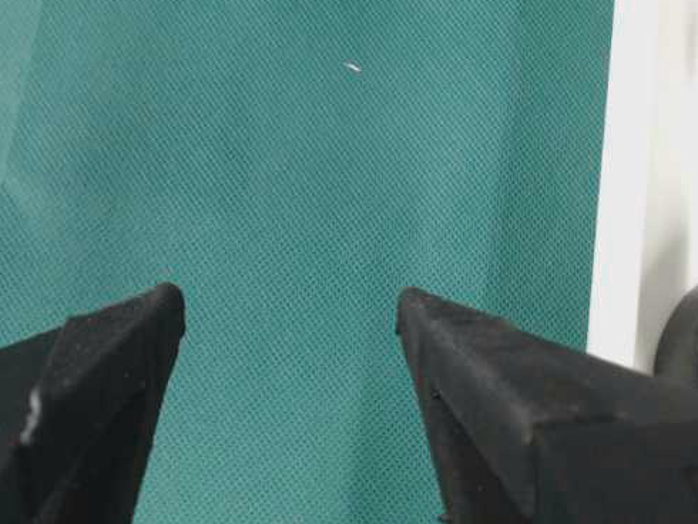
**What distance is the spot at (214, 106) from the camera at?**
Approximately 24.7 centimeters.

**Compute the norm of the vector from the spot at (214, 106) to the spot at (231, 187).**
Approximately 2.3 centimeters.

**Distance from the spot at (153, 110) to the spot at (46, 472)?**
Approximately 16.7 centimeters.

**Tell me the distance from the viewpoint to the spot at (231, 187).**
Approximately 24.3 centimeters.

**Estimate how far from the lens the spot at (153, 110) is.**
Approximately 24.4 centimeters.

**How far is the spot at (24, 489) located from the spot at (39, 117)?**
Approximately 17.3 centimeters.

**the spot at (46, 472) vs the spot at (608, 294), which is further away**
The spot at (608, 294).

